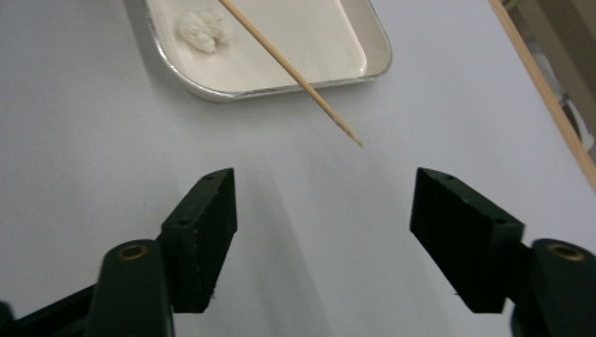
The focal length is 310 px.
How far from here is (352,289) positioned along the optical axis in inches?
6.21

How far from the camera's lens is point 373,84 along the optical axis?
217 mm

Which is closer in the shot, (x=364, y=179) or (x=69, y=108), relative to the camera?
(x=69, y=108)

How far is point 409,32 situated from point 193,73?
0.19m

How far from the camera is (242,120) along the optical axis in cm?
16.2

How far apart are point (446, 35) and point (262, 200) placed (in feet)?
0.81

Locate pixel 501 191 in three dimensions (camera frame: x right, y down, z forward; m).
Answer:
(0.163, 0.019, 0.243)

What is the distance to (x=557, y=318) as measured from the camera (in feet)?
0.16

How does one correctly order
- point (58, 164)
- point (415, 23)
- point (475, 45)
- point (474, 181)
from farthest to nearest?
point (475, 45) > point (415, 23) > point (474, 181) > point (58, 164)

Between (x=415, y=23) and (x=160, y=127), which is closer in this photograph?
(x=160, y=127)

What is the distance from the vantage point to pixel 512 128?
0.28 m

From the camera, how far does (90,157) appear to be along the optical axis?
0.12m

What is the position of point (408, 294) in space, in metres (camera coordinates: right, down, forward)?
(0.063, 0.072, 0.172)

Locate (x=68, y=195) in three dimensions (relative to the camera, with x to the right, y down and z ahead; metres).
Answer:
(-0.089, 0.011, 0.117)

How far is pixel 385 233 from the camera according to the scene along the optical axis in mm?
179

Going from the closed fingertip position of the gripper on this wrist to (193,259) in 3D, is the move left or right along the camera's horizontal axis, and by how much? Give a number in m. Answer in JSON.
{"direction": "left", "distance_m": 0.032}

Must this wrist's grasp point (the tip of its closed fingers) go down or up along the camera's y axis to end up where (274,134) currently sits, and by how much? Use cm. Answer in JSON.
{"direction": "up", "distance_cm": 2.5}

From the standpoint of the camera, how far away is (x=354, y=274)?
0.16 metres

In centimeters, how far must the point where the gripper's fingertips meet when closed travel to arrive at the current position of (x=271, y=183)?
5.0

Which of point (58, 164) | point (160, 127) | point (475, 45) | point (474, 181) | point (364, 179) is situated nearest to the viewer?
point (58, 164)

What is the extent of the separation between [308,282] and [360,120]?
0.11 metres

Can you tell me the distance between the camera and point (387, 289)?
0.17 meters

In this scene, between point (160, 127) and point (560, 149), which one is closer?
point (160, 127)

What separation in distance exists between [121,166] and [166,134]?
0.02 m

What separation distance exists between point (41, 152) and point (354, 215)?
14.7 centimetres

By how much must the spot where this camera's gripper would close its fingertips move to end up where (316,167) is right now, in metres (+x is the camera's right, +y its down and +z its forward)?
(0.002, -0.007, 0.061)

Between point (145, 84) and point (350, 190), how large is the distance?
121mm
